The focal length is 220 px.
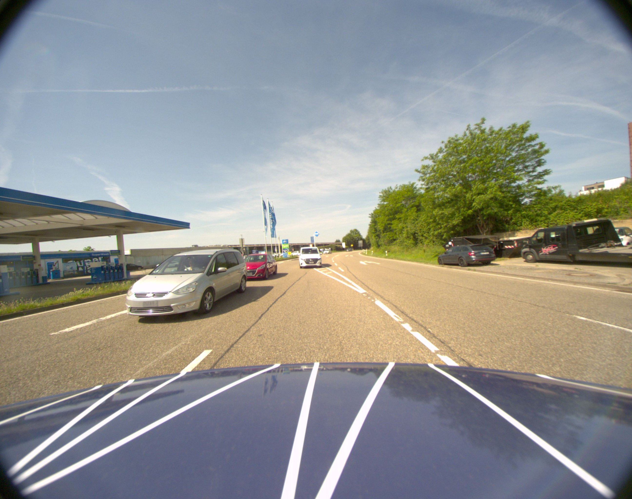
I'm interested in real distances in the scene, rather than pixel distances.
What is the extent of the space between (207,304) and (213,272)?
0.98m

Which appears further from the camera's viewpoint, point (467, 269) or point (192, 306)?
point (467, 269)

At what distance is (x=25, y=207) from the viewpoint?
11680 millimetres

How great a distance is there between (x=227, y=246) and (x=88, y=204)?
53998 mm

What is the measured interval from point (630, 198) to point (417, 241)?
16.9 metres

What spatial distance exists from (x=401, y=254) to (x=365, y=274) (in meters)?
18.6

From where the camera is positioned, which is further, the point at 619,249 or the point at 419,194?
the point at 419,194

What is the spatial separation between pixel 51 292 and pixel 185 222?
1167 cm

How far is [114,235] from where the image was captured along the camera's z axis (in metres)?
25.5

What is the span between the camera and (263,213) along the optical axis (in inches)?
1291

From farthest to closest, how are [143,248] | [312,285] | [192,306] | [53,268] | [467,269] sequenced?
[143,248], [53,268], [467,269], [312,285], [192,306]

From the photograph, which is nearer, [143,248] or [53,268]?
[53,268]

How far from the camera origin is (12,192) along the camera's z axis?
11.1 m

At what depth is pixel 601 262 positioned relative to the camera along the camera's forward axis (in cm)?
1049

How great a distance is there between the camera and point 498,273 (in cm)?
1128

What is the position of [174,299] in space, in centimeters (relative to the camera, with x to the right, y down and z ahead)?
(-326, 108, 507)

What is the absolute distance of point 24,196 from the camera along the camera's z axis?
38.0ft

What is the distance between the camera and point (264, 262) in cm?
1396

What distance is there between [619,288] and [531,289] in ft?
7.05

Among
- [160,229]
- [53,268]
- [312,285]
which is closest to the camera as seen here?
[312,285]

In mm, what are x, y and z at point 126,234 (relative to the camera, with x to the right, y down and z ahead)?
(-21983, -2000, 25627)

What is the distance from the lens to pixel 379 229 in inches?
1842

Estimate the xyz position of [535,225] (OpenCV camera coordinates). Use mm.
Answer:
(18408, -2283, 18742)
